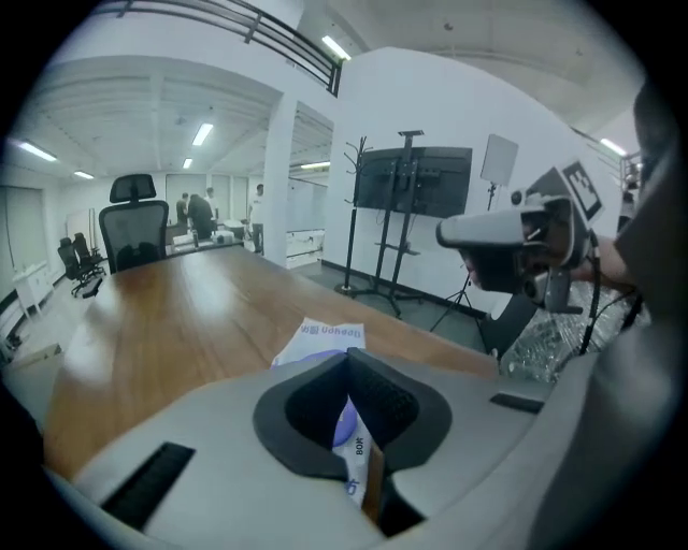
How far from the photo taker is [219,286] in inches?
13.77

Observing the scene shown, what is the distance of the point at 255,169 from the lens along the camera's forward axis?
166.97 inches

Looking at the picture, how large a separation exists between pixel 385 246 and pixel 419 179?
2.436 feet

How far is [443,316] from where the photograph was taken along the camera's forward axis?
136.1cm

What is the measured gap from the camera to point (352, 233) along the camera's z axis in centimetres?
173.8

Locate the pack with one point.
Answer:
(321,342)

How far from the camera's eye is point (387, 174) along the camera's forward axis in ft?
5.023

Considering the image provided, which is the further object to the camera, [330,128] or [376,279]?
[330,128]

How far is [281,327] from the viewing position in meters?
0.254

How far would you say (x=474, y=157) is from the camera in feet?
4.018

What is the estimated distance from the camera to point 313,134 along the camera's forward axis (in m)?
2.710

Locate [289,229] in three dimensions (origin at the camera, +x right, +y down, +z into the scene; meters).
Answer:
(-0.917, -0.737, 2.536)

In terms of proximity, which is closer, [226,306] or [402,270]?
[226,306]

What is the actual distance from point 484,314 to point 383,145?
7.670ft

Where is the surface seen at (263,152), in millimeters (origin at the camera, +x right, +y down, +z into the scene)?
(-2161, -3241, 3434)

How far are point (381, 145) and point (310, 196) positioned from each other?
56.68 inches

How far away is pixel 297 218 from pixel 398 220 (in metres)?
1.658

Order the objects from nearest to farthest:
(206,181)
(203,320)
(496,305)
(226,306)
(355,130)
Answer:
(203,320), (226,306), (496,305), (355,130), (206,181)
